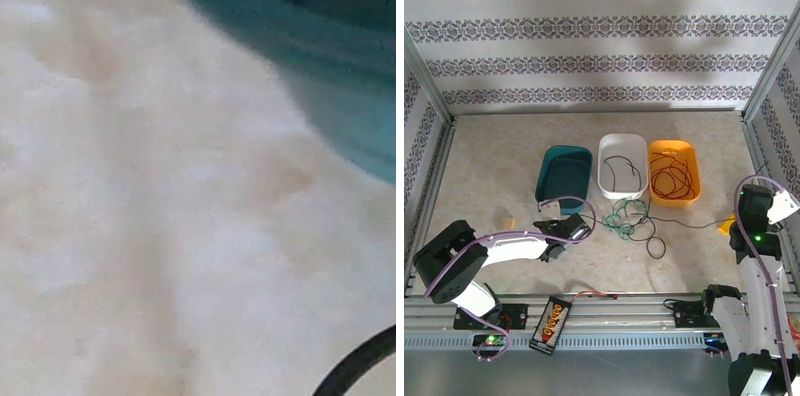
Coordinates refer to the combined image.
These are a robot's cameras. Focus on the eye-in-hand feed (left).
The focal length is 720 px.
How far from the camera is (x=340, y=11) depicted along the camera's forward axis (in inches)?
5.86

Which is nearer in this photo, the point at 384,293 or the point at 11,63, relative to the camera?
the point at 384,293

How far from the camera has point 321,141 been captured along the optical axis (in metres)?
0.145

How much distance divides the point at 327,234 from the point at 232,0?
0.219 ft

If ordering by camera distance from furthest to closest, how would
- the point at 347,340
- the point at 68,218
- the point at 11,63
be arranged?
the point at 11,63 > the point at 68,218 > the point at 347,340

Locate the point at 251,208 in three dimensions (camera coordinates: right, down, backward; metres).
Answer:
(0.011, 0.002, -0.145)

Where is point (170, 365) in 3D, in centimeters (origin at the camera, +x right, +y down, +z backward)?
(-0.5, 3.2, -13.8)

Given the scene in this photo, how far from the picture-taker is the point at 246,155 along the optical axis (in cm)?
15.0

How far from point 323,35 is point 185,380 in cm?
8.1

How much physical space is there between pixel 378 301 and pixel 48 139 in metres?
0.083

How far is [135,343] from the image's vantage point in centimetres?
14.2

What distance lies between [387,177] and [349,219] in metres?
0.011

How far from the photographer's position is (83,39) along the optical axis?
0.176 meters

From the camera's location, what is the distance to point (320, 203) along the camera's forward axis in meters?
0.141

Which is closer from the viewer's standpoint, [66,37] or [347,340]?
[347,340]

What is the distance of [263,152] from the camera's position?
14.9 cm

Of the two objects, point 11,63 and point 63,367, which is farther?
point 11,63

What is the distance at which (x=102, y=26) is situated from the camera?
17.5cm

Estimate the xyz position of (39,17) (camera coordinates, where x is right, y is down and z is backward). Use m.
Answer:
(-0.038, -0.044, -0.183)

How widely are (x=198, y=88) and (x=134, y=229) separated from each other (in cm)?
3.4

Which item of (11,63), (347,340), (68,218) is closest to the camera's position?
(347,340)

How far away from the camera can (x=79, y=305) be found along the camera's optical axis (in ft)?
0.491

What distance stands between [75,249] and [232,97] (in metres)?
0.046
